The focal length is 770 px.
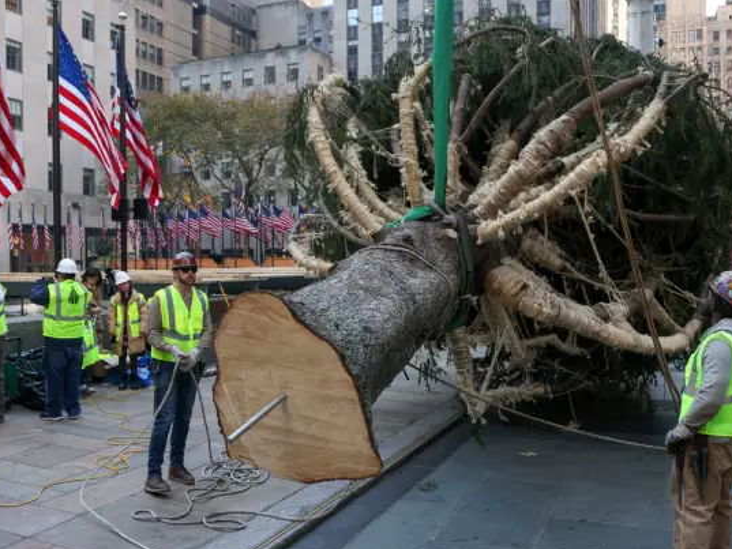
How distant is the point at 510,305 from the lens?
226 inches

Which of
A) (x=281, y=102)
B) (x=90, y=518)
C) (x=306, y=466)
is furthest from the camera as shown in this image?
(x=281, y=102)

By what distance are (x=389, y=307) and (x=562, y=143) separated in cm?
216

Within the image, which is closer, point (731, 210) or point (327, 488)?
point (327, 488)

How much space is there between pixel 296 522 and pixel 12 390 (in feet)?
18.1

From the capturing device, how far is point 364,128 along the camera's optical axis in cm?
700

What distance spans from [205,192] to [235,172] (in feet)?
7.85

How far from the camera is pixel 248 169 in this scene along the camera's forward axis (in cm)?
4335

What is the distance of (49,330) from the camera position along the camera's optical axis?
8.89 m

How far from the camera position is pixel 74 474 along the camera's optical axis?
6757 mm

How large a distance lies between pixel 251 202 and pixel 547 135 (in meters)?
42.1

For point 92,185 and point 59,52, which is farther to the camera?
point 92,185

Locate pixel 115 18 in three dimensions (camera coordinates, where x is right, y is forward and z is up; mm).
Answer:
(-16462, 50603, 16817)

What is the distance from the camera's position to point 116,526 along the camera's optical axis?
5503mm

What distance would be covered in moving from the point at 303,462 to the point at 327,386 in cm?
44

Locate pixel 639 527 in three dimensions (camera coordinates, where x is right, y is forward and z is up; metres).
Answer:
(2.03, 5.74, -1.88)

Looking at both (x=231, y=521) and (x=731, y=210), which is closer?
(x=231, y=521)

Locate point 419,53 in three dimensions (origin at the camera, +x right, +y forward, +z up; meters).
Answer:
(0.57, 8.35, 2.38)

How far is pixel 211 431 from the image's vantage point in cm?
865

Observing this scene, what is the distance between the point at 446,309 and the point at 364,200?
2.04 meters

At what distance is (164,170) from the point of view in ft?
162

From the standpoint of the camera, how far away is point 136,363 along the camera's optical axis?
11296 mm

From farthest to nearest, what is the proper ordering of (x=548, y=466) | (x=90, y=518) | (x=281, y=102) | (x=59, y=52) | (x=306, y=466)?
(x=281, y=102) > (x=59, y=52) > (x=548, y=466) > (x=90, y=518) > (x=306, y=466)
